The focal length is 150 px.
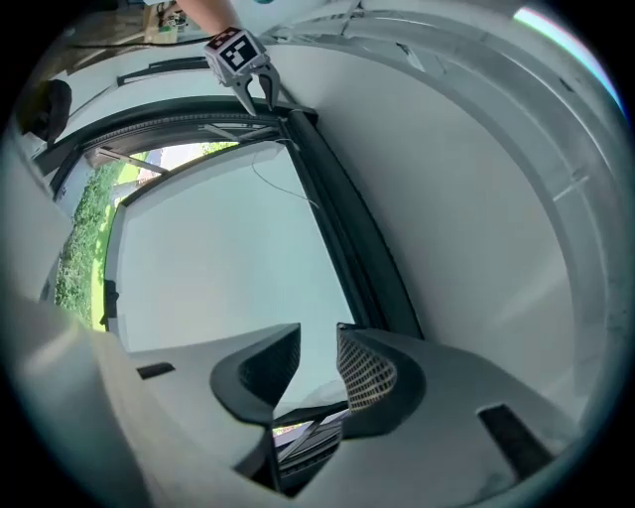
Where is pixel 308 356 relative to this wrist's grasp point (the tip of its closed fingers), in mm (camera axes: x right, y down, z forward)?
(-16, 183, 186)

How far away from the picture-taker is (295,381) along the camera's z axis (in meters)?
0.268

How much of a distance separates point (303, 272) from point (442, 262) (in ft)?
1.000

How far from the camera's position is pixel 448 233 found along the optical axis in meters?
0.232

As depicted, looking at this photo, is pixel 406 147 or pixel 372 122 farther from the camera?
pixel 372 122

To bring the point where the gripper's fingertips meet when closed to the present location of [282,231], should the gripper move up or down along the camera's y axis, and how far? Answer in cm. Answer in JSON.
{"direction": "up", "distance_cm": 10.3}

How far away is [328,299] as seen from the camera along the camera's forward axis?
0.341 m

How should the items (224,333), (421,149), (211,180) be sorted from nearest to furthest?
(421,149)
(224,333)
(211,180)

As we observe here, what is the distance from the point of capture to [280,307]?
12.77 inches

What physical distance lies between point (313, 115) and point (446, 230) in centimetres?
57.4

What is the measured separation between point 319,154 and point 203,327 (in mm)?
511

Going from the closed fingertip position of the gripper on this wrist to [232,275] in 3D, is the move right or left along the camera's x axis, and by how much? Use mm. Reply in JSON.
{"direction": "left", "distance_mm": 202}

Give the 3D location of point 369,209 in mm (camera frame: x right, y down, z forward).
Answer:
(140, -111, 390)

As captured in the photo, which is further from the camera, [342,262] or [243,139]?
[243,139]

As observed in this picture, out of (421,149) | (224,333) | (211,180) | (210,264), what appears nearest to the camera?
(421,149)

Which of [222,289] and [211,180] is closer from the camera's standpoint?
[222,289]

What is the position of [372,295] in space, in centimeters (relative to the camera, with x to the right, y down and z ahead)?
(9.7, 8.0, 25.4)

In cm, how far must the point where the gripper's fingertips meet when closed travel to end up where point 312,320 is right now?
24.0

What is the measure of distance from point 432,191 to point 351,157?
0.265 meters

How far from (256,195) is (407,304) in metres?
0.471

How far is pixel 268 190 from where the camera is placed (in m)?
0.426

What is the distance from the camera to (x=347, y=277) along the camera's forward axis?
273mm

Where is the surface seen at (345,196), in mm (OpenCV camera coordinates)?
(58, -113, 302)

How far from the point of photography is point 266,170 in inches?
17.91

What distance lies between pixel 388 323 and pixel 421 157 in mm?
335

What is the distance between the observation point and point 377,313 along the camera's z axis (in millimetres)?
246

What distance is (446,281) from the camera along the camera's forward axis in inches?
9.63
